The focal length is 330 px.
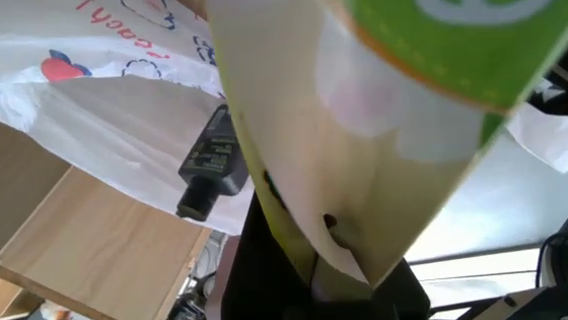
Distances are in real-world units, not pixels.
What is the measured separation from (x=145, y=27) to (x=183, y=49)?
0.107 ft

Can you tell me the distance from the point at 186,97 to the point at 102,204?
35.7 cm

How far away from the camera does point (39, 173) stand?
56.2cm

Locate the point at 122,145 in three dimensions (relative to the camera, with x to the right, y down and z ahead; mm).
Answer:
(-182, -16, 363)

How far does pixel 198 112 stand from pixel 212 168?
102 mm

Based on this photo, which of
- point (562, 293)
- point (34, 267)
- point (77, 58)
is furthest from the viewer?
point (34, 267)

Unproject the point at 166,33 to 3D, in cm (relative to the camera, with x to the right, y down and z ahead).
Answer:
(-9.3, -10.1, 25.9)

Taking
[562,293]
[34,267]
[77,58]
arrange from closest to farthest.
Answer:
1. [77,58]
2. [562,293]
3. [34,267]

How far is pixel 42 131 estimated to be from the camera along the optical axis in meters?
0.331

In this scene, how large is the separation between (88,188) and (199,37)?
473 millimetres

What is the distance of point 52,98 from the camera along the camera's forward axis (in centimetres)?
33.1

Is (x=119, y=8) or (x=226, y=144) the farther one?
(x=226, y=144)

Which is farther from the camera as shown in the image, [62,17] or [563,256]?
[563,256]

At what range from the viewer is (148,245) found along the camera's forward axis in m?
0.635

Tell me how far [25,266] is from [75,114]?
35.6cm

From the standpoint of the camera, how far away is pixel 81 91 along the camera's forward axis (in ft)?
1.135

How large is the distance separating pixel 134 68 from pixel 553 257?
1.986 ft

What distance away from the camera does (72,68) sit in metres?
0.232

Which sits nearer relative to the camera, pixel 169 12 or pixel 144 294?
pixel 169 12

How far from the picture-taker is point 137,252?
62.1cm

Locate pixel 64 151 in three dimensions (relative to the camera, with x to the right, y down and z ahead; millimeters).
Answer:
(-236, -9, 343)

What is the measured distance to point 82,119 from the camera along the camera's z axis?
34.7 centimetres

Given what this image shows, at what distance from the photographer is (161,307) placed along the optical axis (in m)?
0.613
